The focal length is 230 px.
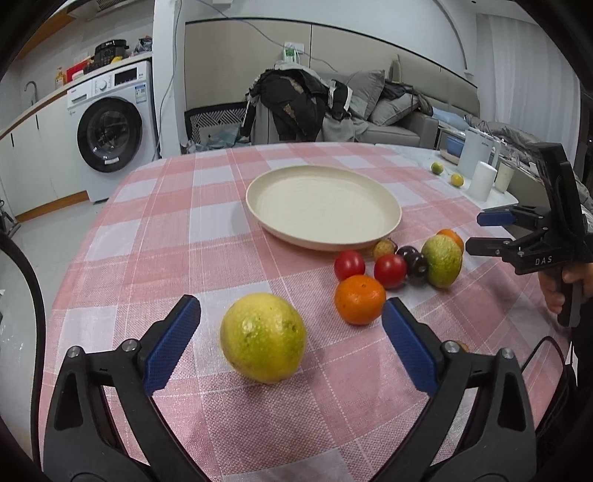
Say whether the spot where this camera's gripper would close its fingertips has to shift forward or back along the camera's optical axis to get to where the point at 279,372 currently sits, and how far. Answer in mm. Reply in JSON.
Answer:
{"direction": "back", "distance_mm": 25}

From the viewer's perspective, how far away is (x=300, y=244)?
0.721 ft

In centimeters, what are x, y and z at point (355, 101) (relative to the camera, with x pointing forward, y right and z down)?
(138.1, 46.4, -92.5)

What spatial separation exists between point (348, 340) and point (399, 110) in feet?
6.018

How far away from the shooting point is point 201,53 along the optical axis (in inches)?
50.65

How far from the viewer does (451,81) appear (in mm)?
1874

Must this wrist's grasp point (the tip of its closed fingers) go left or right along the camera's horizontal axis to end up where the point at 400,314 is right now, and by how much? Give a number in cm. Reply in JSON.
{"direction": "right", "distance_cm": 4.9}

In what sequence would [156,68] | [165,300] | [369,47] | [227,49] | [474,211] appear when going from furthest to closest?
[369,47]
[227,49]
[156,68]
[474,211]
[165,300]

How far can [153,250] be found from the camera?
222 mm

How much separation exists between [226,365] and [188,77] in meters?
1.984

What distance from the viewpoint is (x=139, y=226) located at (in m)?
0.255

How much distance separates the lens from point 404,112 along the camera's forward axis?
1457 mm

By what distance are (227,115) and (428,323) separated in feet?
6.287

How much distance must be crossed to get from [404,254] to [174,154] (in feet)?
4.680

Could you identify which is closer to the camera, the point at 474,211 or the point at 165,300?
the point at 165,300

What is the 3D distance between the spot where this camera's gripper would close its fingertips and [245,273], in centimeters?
8.7

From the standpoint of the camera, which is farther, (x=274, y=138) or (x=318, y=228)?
(x=274, y=138)

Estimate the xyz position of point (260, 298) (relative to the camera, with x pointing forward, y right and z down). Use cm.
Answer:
(12.3, -1.7, 3.7)

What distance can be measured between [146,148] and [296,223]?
130.9 cm

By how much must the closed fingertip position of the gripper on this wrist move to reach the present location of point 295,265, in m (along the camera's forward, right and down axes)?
(0.089, 0.005, -0.002)

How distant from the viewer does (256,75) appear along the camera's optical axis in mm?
1549

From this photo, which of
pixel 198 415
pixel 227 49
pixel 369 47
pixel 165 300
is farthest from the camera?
pixel 369 47

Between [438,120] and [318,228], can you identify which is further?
[438,120]

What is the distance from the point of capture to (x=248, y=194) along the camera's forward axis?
10.74 inches

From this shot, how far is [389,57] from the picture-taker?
5.528 ft

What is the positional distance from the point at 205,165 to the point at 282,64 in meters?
1.134

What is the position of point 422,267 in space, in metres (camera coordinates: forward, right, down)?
(0.182, 0.121, 0.033)
